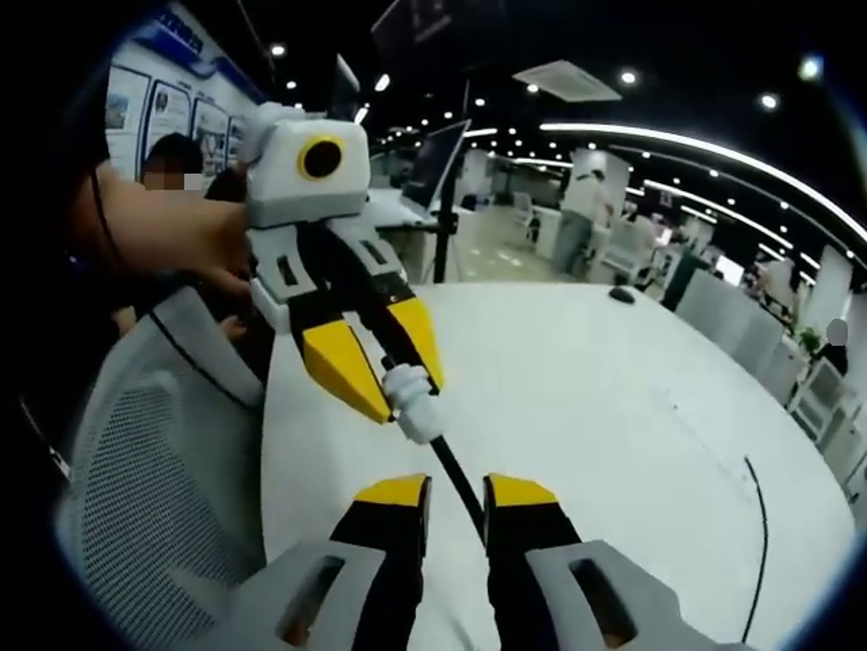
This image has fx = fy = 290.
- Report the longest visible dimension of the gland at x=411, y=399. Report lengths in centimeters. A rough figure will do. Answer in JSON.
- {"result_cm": 3}
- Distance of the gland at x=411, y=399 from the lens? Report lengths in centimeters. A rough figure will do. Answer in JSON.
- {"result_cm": 11}
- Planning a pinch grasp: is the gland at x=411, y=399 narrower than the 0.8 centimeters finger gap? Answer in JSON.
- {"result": false}
